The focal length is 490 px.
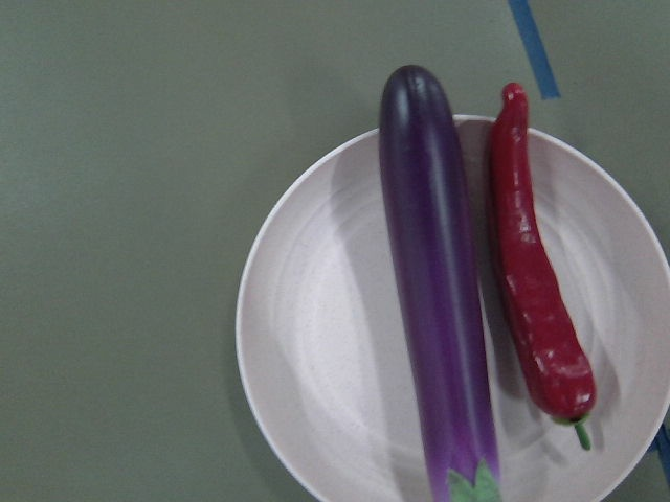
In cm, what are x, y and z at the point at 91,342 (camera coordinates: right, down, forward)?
(-13.7, 5.0, 27.4)

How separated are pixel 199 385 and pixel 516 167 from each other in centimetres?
20.5

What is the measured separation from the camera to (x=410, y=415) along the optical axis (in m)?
0.262

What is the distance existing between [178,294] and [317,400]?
0.097 m

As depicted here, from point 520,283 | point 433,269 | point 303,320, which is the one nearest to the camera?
point 433,269

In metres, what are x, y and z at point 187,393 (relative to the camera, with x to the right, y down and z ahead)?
(-0.082, 0.078, 0.272)

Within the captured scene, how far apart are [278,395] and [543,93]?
0.216m

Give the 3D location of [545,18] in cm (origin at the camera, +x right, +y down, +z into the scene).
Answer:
(11.6, -13.0, 26.7)

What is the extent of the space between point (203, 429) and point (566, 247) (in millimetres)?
222

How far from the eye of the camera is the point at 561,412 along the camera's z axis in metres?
0.237

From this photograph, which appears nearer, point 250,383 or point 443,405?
point 443,405

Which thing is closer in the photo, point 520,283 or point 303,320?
point 520,283

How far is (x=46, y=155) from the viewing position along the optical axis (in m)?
0.276

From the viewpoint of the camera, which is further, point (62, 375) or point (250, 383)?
point (62, 375)

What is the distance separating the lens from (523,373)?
9.83 inches

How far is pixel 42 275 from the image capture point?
275 millimetres

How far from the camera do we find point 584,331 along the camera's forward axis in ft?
0.845

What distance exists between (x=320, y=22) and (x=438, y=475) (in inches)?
9.60

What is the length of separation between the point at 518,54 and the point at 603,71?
4.6 centimetres

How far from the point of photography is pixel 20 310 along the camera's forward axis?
276mm

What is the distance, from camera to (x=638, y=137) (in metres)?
0.261

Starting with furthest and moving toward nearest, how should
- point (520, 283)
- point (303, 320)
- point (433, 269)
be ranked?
point (303, 320) > point (520, 283) > point (433, 269)

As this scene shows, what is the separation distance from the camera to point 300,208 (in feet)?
0.823
